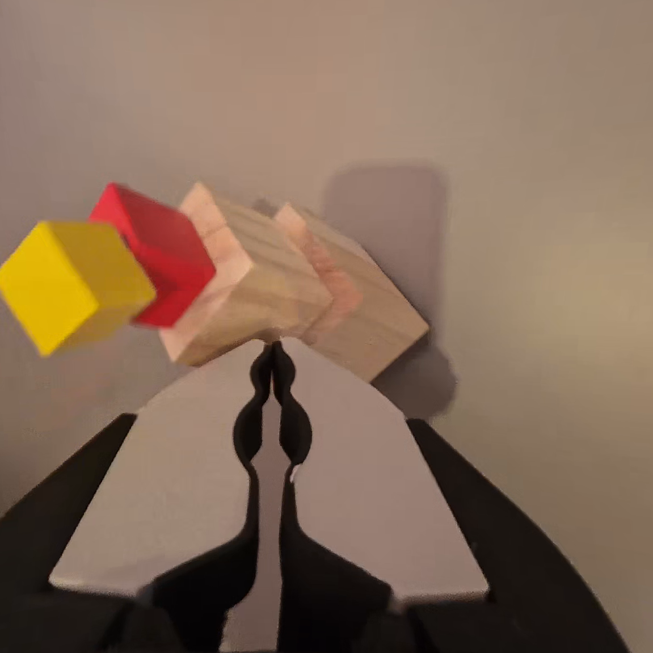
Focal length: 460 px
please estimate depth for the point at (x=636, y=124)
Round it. 7 inches.
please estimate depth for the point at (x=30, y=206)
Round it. 10 inches.
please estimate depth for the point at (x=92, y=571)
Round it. 2 inches.
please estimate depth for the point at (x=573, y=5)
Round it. 7 inches.
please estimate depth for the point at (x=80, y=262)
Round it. 4 inches.
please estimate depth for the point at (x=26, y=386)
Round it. 11 inches.
